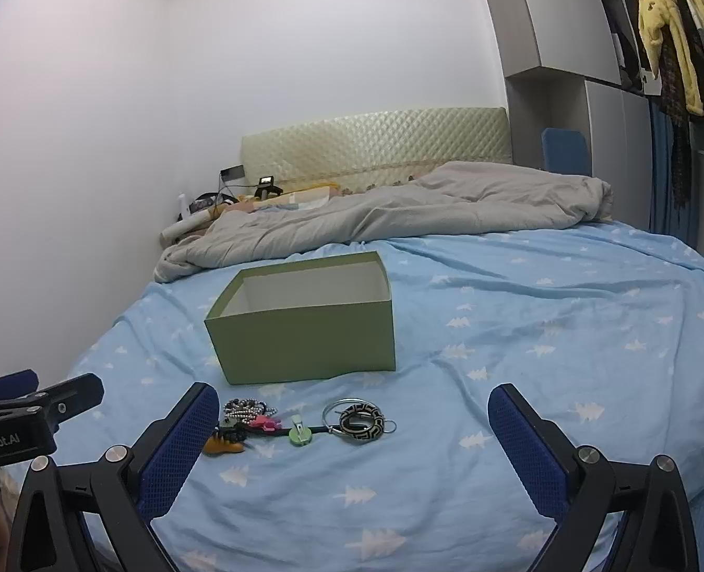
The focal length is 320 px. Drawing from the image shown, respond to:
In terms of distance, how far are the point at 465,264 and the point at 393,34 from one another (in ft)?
6.021

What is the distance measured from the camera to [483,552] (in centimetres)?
16.8

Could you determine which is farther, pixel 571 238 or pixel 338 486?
pixel 571 238

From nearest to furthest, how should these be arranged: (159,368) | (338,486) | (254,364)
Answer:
(338,486) < (254,364) < (159,368)

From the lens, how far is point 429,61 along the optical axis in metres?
1.662

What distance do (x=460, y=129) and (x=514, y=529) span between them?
204.1 cm

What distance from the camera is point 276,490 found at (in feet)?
0.805

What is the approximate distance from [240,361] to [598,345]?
501 mm

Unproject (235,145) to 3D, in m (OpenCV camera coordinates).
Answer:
(-0.760, -0.924, 1.862)

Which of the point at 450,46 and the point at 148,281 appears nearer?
the point at 148,281

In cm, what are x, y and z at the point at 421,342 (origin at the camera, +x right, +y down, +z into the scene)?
(10.0, 8.1, 45.1)

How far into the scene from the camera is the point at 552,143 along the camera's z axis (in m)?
1.397

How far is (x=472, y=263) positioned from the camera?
26.74 inches

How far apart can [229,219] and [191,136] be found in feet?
3.420

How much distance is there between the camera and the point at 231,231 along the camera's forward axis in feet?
3.496

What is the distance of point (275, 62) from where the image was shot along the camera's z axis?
1665 millimetres

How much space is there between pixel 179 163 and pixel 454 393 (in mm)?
2111

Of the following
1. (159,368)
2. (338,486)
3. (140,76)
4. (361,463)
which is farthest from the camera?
(140,76)

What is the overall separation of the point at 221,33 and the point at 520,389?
8.097 ft

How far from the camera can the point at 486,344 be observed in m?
0.414

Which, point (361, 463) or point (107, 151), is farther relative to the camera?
point (107, 151)

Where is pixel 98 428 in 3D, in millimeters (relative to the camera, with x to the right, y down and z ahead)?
(-369, 204, 322)

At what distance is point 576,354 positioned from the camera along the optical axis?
352mm
